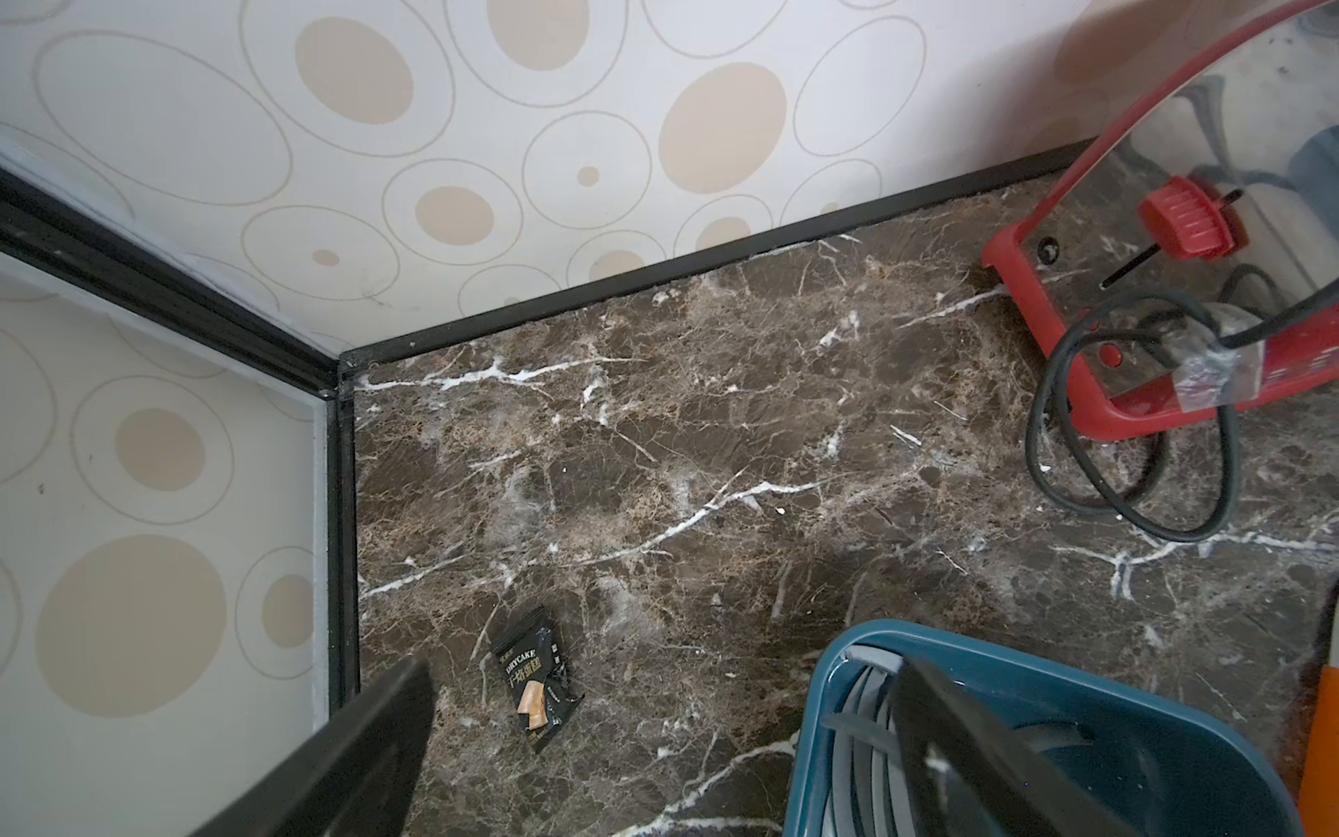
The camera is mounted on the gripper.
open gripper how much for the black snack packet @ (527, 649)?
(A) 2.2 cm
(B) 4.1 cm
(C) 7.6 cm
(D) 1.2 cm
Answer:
B
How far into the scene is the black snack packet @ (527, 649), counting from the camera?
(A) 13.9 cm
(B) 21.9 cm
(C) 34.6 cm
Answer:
C
